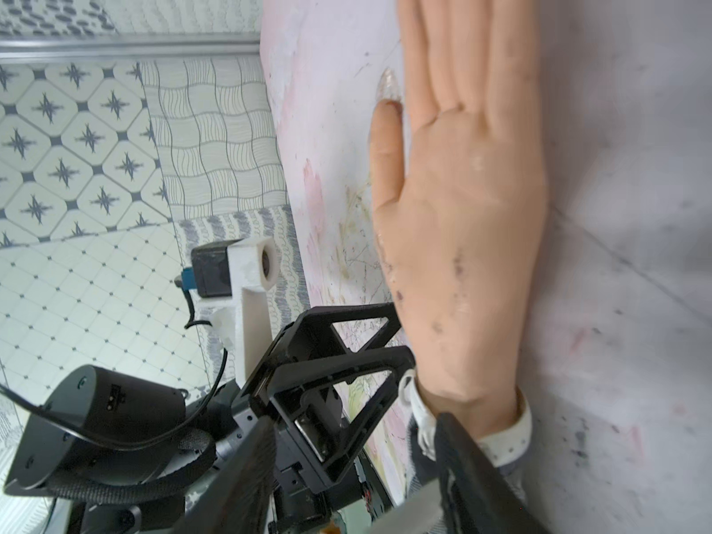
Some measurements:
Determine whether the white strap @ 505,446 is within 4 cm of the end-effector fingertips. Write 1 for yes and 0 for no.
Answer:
0
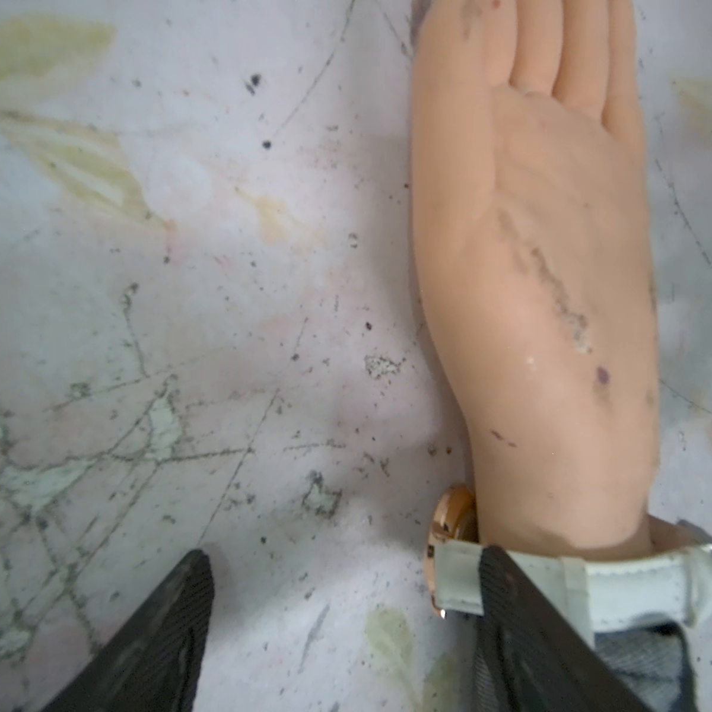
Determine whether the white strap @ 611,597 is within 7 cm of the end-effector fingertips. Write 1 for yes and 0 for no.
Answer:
1
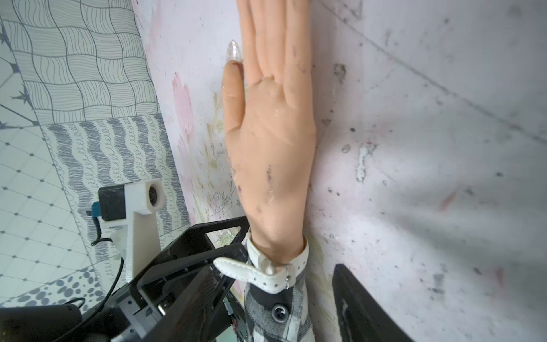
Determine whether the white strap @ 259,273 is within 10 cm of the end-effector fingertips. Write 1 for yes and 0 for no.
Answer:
1
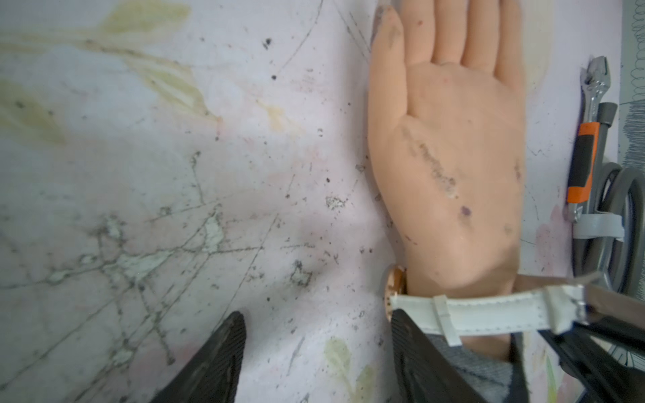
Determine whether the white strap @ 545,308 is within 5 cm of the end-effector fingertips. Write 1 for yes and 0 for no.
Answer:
0
